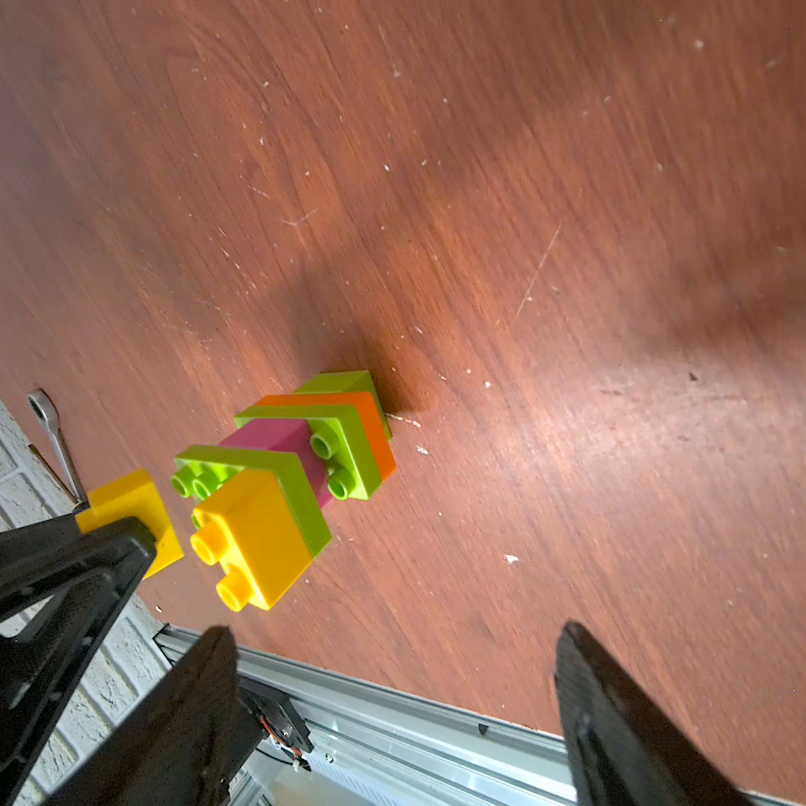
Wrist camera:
<question>Left/right offset of the seated yellow brick at (247, 535) with respect to the end effector? A rough figure will do. Tell me briefly.</question>
<answer>About 4 cm left.</answer>
<question>Which side would I find the pink block at (265, 434) on relative to my fingers, left or right? Tell me briefly.</question>
<answer>Left!</answer>
<question>How far past the fingertips, in the pointing direction, is the seated yellow brick at (247, 535)? A rough figure will do. Tell me briefly.</question>
<answer>Close to 3 cm.</answer>
